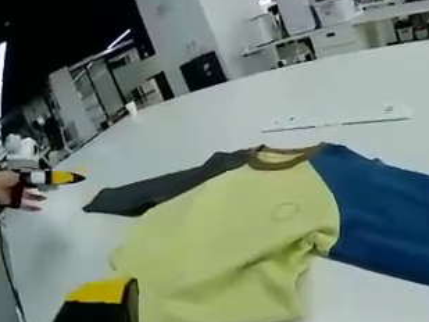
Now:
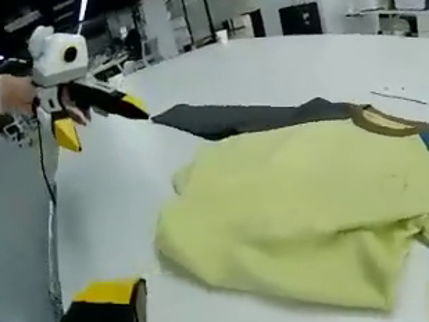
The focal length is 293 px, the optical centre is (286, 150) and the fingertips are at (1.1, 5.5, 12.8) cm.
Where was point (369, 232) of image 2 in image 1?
[269, 260]
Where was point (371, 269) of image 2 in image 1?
[274, 291]
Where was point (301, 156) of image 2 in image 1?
[208, 209]
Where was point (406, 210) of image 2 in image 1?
[299, 231]
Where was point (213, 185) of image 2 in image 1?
[140, 256]
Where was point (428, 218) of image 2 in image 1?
[317, 234]
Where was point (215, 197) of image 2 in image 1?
[142, 267]
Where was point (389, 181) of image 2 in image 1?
[282, 209]
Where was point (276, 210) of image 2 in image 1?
[193, 262]
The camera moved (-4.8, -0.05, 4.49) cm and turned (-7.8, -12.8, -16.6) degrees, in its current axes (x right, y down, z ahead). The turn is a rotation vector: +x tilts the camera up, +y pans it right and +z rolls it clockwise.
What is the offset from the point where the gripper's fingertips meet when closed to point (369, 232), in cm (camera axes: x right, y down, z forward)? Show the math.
Same point in image 1: (269, 260)
Lens distortion: too large to triangulate
Depth by eye ≈ 21.4 cm
Right of the camera ≈ 6.5 cm
Down from the camera ≈ 6.4 cm
Offset = (right, down, depth) - fingertips = (6.5, 6.4, 21.4) - (1.1, 5.5, 12.8) = (5.4, 0.9, 8.6) cm
Between the fingers? no
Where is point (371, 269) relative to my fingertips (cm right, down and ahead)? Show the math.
Same point in image 1: (274, 291)
Lens distortion: too large to triangulate
Depth by eye ≈ 18.6 cm
Right of the camera ≈ 5.9 cm
Down from the camera ≈ 8.3 cm
Offset = (right, down, depth) - fingertips = (5.9, 8.3, 18.6) - (1.1, 5.5, 12.8) = (4.8, 2.8, 5.8) cm
Between the fingers? no
